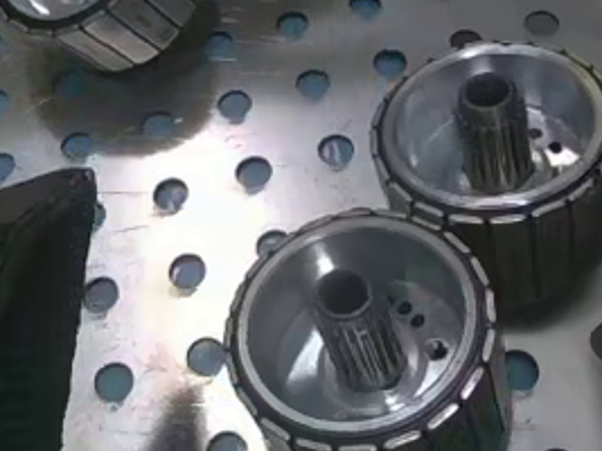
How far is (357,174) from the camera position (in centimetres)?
15.4

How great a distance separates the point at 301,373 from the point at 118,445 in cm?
3.2

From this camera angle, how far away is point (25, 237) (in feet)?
0.27

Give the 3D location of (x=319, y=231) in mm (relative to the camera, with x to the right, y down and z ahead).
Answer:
(2, 1, 129)

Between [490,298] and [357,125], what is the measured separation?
48 millimetres

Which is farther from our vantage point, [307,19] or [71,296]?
[307,19]

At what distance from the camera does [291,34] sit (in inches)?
6.73

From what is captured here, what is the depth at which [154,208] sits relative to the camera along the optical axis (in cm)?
15.6

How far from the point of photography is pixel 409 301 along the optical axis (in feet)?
0.42

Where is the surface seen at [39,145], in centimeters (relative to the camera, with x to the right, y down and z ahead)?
(-4.9, -1.5, 16.2)

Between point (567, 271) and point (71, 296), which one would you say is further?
point (567, 271)

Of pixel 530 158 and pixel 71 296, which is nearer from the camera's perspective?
pixel 71 296

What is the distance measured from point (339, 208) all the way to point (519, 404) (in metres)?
0.04

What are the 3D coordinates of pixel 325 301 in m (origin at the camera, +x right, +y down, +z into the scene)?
(0.003, 0.010, 0.122)

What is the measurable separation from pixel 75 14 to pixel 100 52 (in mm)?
11

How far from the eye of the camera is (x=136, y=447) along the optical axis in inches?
5.38

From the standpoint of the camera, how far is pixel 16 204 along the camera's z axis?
0.09 meters

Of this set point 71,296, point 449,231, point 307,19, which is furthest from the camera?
point 307,19

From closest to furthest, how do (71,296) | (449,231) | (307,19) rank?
1. (71,296)
2. (449,231)
3. (307,19)

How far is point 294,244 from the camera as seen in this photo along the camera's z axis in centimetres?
12.9

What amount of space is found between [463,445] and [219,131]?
70 millimetres

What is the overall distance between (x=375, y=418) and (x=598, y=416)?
3.5cm

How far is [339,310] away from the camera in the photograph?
4.91 inches
